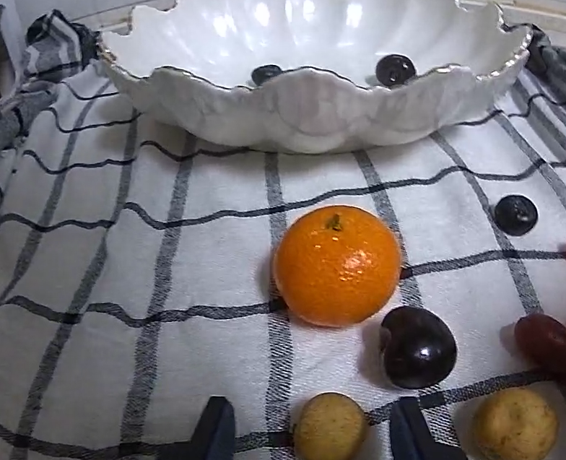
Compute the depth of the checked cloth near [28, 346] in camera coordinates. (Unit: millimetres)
169 millimetres.

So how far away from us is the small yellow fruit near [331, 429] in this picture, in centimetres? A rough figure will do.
12 centimetres.

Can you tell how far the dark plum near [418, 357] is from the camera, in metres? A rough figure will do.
0.13 metres.

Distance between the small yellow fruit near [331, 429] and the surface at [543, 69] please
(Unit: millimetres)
365 millimetres.

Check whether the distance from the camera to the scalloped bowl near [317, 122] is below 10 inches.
Yes.

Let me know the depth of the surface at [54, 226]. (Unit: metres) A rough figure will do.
0.23 metres.

